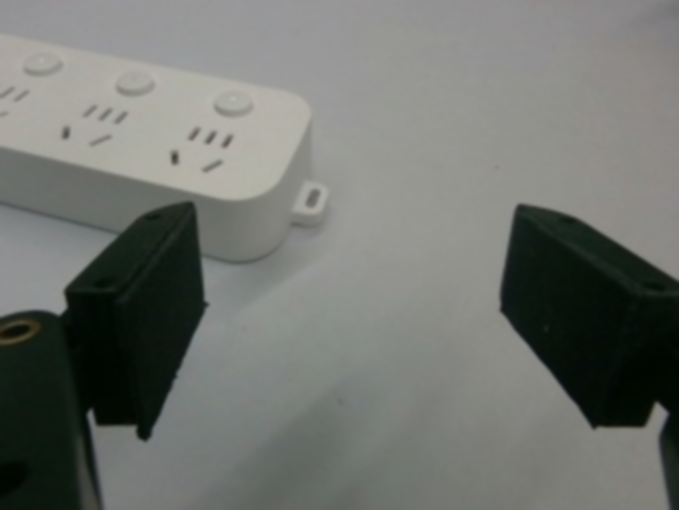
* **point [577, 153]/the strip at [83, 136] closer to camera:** the strip at [83, 136]
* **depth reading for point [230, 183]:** 15cm
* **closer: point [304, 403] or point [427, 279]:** point [304, 403]
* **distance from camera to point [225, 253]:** 16cm
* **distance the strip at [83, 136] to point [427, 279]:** 13cm
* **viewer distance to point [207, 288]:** 16cm
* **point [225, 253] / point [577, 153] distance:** 18cm
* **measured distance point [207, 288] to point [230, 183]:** 4cm
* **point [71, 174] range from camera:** 16cm
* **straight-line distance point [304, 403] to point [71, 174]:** 11cm
